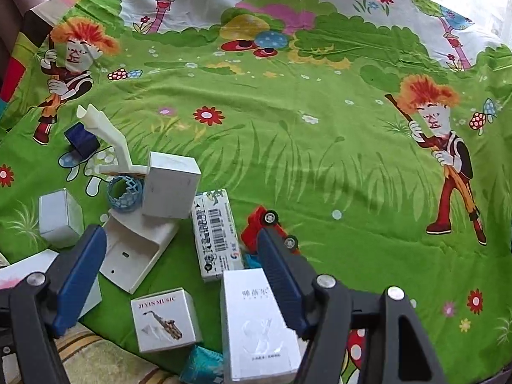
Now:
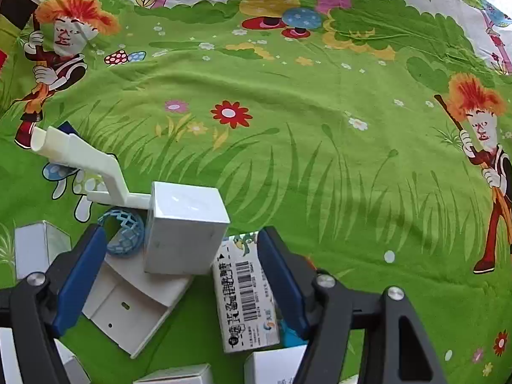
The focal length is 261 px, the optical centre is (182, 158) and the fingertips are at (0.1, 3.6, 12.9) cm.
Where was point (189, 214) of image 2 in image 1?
[174, 167]
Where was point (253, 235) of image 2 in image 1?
[221, 191]
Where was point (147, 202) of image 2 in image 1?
[145, 169]
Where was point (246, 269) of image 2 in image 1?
[216, 214]
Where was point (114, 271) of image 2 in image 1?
[118, 224]
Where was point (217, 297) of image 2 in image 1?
[195, 235]
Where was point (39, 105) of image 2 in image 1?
[54, 110]
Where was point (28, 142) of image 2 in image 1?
[46, 138]
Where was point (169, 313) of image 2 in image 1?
[161, 253]
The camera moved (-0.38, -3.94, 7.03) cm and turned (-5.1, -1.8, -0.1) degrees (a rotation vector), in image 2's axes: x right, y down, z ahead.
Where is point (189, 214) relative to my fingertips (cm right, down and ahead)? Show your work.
In image 1: (174, 167)
Lens distortion: small
With the camera's turn undone = (174, 167) rotated by (5.1, 1.8, 0.1) degrees = (182, 144)
Parallax in y = 144 − 214 = -70 px
Pixels from centre = 144 − 158 = -14 px
Depth = (focal length × move down − pixels from centre × move ahead) ÷ parallax = (261 × (-3.94) − (-14) × 7.03) ÷ (-70) = (-1028.34 − (-98.42)) ÷ (-70) = -929.92 ÷ (-70) = 13.3 cm
Right of the camera = (x − centre x) × depth ÷ focal length = (189 − 182) × 13.3 ÷ 261 = 0.4 cm
Down from the camera = (y − centre y) × depth ÷ focal length = (214 − 158) × 13.3 ÷ 261 = 2.9 cm
From the fingertips = (right, down, depth) − fingertips = (0.4, 2.9, 13.3) − (0.1, 3.6, 12.9) = (0.3, -0.7, 0.4) cm
If I closed now, would that point be between the fingertips? maybe
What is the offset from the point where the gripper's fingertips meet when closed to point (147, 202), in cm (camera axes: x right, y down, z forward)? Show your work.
In image 1: (145, 169)
Lens distortion: small
With the camera's turn undone = (145, 169) rotated by (5.1, 1.8, 0.1) degrees = (153, 146)
Parallax in y = 146 − 202 = -56 px
Pixels from centre = 146 − 158 = -12 px
Depth = (focal length × move down − pixels from centre × move ahead) ÷ parallax = (261 × (-3.94) − (-12) × 7.03) ÷ (-56) = (-1028.34 − (-84.36)) ÷ (-56) = -943.98 ÷ (-56) = 16.9 cm
Right of the camera = (x − centre x) × depth ÷ focal length = (147 − 182) × 16.9 ÷ 261 = -2.3 cm
Down from the camera = (y − centre y) × depth ÷ focal length = (202 − 158) × 16.9 ÷ 261 = 2.8 cm
From the fingertips = (right, down, depth) − fingertips = (-2.3, 2.8, 16.9) − (0.1, 3.6, 12.9) = (-2.4, -0.8, 4.0) cm
If I closed now, would that point be between the fingertips? no
